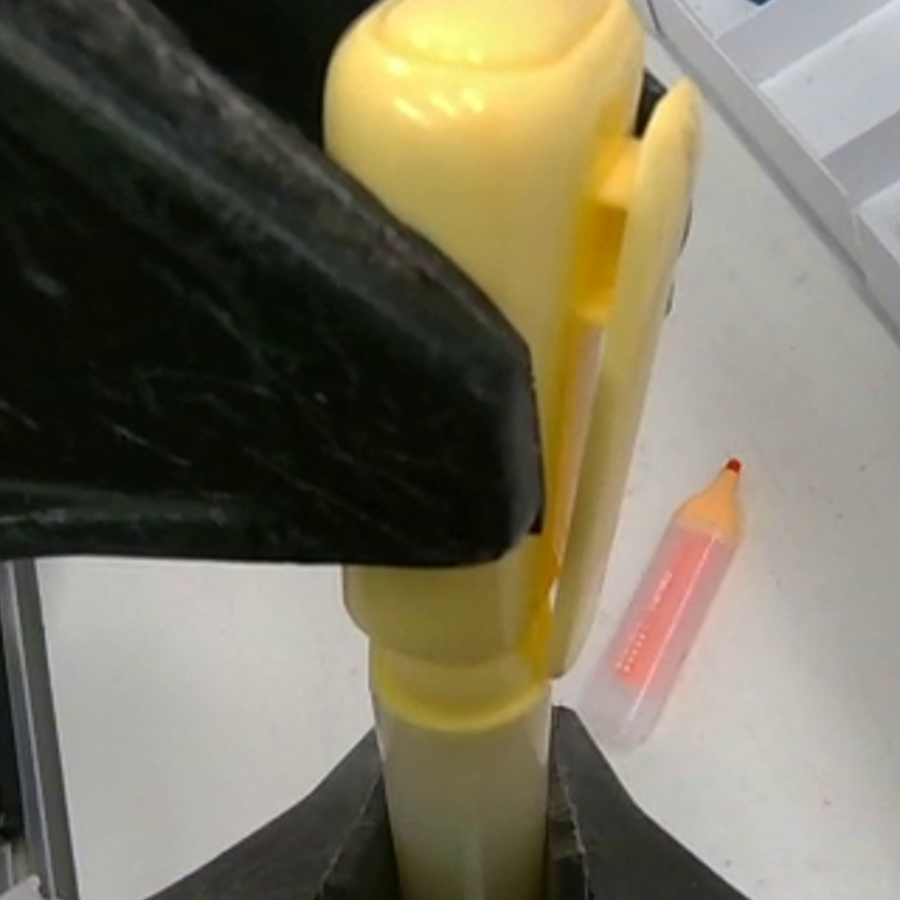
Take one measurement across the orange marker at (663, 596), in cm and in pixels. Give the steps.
Real size ≈ 2.5 cm
Endpoints: (639, 585), (708, 618)
Apparent size = √((708 - 639)² + (618 - 585)²) = 76 px
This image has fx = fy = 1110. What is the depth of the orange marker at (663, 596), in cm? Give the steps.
Depth = focal length × real size / apparent size = 1110 × 2.5 / 76 = 36.5 cm
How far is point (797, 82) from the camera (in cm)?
43.4
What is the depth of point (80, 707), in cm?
45.5
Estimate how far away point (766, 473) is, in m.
0.38
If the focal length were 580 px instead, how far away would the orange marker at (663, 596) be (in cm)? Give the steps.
Depth = focal length × real size / apparent size = 580 × 2.5 / 76 = 19.1 cm
